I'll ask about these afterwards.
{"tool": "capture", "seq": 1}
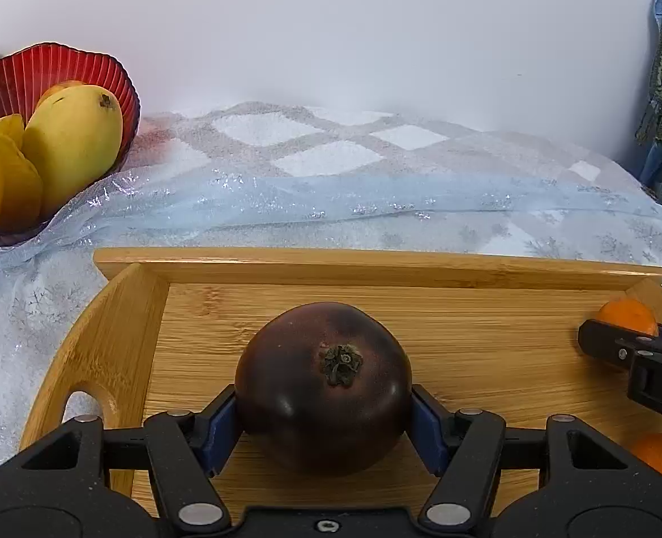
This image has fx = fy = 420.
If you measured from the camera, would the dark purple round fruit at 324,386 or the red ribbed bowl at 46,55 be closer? dark purple round fruit
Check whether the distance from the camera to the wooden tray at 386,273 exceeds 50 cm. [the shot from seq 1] no
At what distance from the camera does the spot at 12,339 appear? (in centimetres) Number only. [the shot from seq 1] 19.0
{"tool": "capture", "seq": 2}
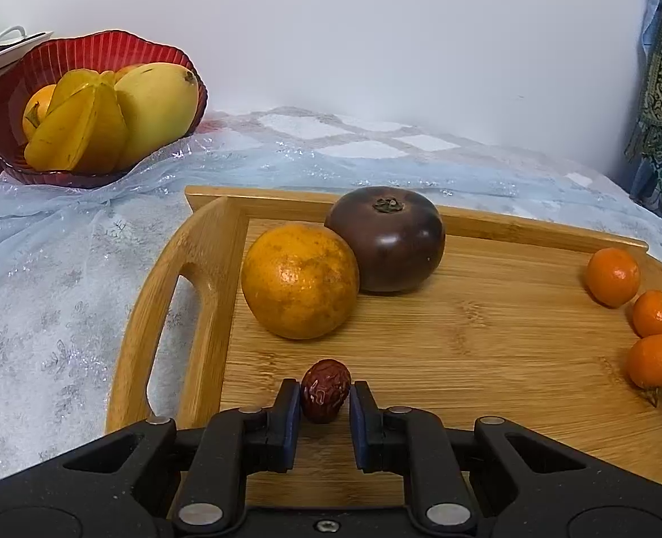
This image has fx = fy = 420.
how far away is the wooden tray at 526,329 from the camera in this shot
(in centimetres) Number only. 22.7
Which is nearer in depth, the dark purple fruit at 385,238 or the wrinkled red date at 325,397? wrinkled red date
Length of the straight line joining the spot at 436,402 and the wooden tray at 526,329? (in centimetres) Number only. 8.4
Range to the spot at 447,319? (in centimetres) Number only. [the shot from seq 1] 21.9
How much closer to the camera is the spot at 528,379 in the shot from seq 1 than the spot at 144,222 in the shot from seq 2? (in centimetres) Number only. 7.7
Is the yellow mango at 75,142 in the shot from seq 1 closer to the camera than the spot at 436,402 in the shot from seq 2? no
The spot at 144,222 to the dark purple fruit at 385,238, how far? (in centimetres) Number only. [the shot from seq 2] 17.0
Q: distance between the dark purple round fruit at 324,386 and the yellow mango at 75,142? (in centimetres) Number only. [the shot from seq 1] 23.9
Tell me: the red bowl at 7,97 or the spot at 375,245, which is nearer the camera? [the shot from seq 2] spot at 375,245
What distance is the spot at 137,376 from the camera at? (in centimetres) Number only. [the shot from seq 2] 13.8
